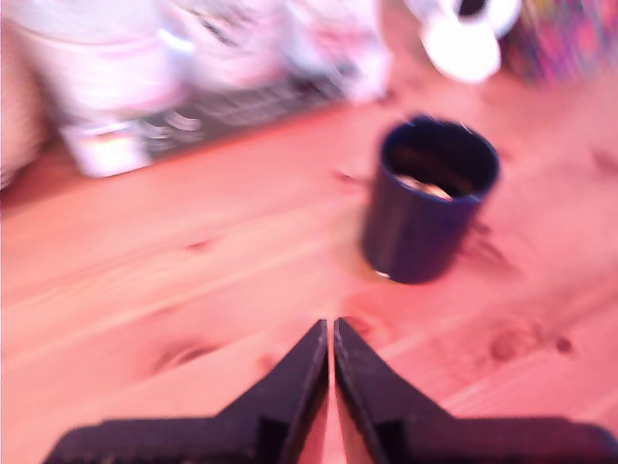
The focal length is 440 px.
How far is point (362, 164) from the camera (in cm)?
41.7
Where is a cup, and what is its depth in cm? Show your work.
Pixel: (415, 229)
Edges: (379, 272), (460, 124)
Span in pixels = √((460 - 379)² + (272 - 124)²) = 169 px
Actual span ≈ 12.3 cm
Depth = focal length × actual span / span in pixels = 440 × 12.3 / 169 = 32.0 cm
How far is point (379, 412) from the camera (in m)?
0.08
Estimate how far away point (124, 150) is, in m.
0.37
